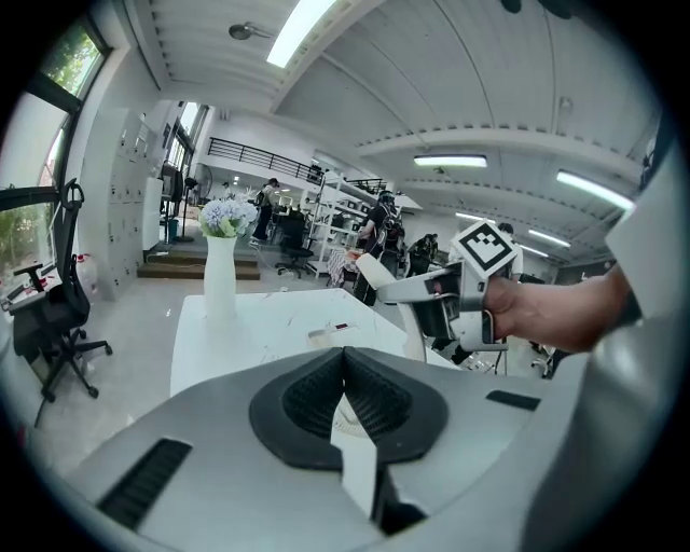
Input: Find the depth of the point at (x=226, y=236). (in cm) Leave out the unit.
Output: 34.8
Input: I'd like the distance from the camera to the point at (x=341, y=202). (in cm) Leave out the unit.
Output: 313.3
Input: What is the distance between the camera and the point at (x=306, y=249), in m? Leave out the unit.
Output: 3.106
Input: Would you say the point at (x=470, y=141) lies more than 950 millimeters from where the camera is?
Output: yes
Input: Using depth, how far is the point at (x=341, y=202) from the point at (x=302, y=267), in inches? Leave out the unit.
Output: 61.9
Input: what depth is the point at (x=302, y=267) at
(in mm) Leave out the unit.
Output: 3336
